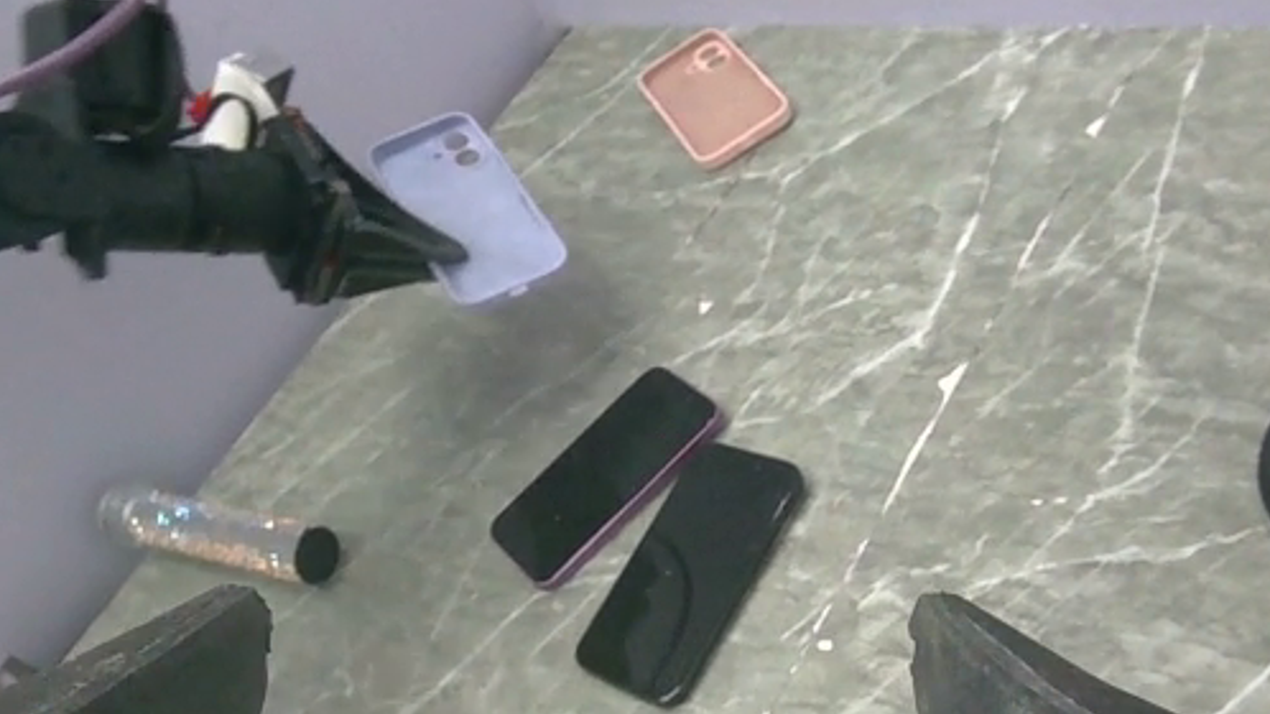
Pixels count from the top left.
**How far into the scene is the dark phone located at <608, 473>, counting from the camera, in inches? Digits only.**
25.4

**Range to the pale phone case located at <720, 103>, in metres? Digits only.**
0.816

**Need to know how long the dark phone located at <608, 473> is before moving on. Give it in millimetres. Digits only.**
145

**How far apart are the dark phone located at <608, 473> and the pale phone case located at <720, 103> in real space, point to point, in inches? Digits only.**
13.1

